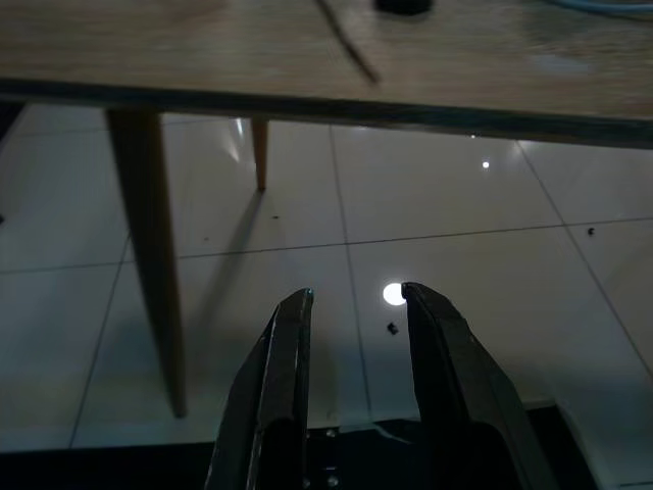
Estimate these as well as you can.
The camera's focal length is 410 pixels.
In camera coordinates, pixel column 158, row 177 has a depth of 0.408 m.
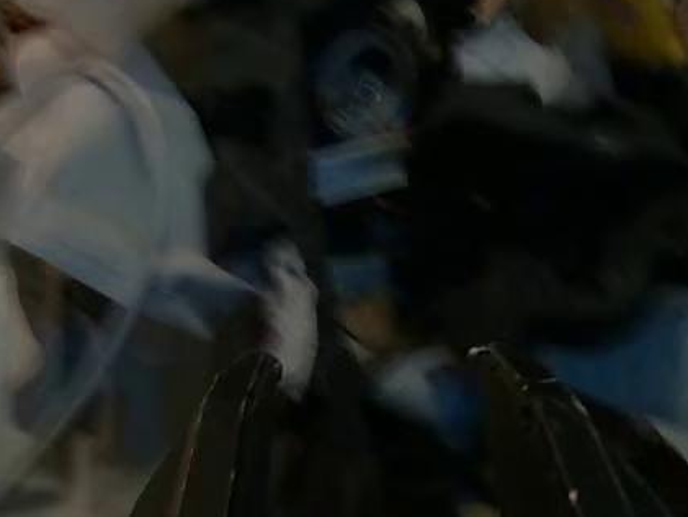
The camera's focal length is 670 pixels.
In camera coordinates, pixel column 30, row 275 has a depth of 0.182 m.
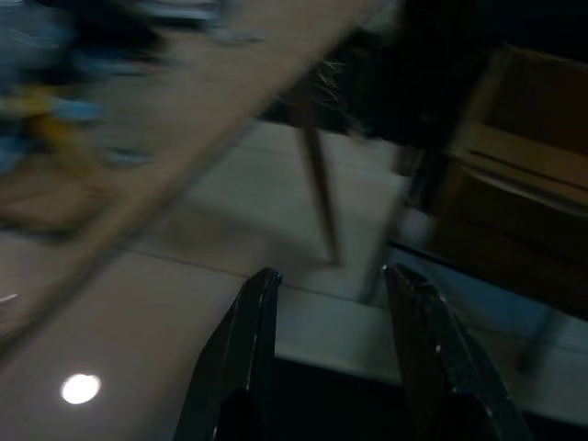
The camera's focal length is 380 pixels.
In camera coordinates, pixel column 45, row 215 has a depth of 0.232 m.
